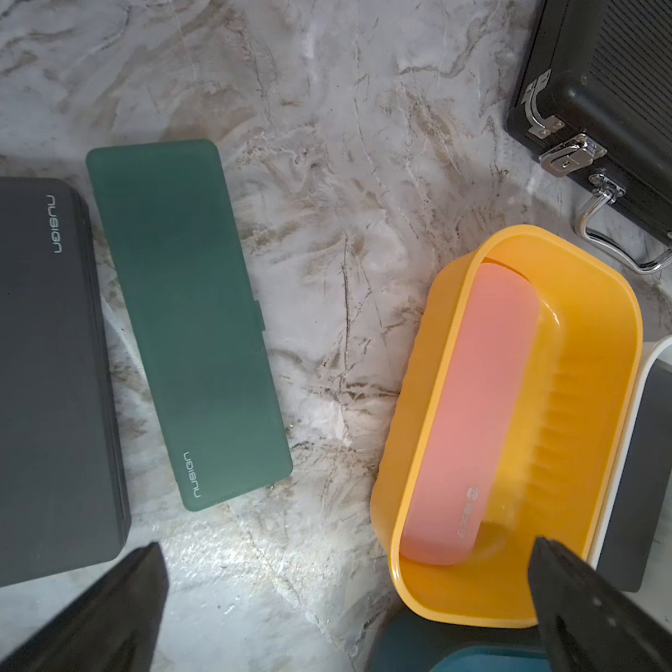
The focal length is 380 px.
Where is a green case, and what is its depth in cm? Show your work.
Location: (188, 326)
Edges: (134, 333), (256, 300)
Span in the image = √((256 − 134)² + (333 − 300)²) = 126 px
Real span ≈ 6.9 cm
Depth = focal length × real span ÷ span in the image = 380 × 6.9 ÷ 126 = 20.8 cm
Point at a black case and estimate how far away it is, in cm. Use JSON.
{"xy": [14, 378], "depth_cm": 19.1}
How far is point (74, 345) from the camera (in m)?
0.199
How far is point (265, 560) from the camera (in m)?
0.266
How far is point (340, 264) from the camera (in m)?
0.269
